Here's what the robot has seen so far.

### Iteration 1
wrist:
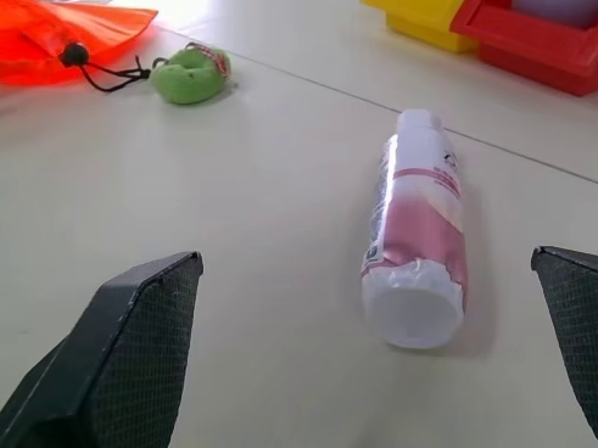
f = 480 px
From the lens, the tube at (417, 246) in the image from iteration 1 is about 163 millimetres away.
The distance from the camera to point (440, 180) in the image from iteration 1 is 198 millimetres.

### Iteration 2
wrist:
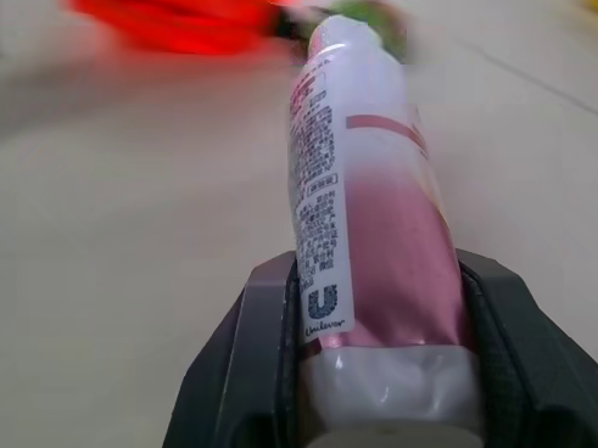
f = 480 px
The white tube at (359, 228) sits 73 millimetres from the camera.
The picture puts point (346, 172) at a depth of 80 millimetres.
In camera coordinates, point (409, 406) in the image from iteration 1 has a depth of 150 millimetres.
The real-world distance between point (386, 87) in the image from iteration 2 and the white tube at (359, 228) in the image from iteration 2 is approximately 43 millimetres.

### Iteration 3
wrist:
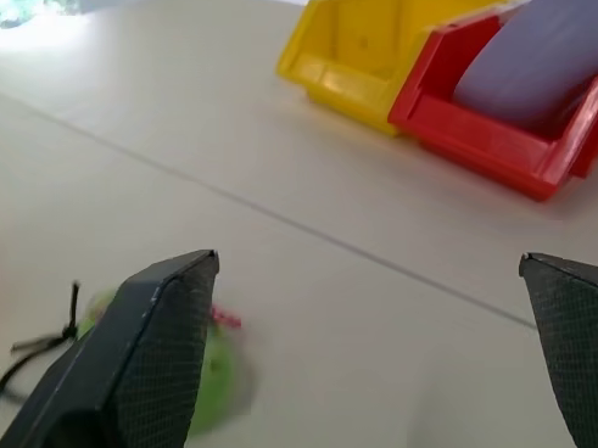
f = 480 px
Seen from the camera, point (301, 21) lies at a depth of 406 millimetres.
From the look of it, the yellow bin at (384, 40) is 480 millimetres from the camera.
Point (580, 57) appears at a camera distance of 295 millimetres.
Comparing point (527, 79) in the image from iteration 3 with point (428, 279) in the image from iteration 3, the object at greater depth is point (527, 79) in the image from iteration 3.
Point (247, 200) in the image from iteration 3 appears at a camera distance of 314 millimetres.
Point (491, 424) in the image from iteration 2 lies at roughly 62 millimetres from the camera.
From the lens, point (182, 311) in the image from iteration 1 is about 90 millimetres away.
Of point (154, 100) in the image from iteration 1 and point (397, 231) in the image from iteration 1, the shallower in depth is point (397, 231) in the image from iteration 1.
